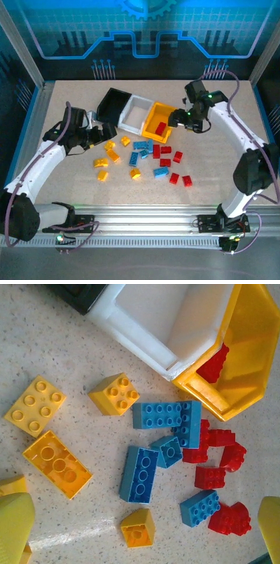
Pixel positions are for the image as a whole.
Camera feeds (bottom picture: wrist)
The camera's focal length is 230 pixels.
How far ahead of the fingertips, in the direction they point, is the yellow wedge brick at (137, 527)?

4.5 in.

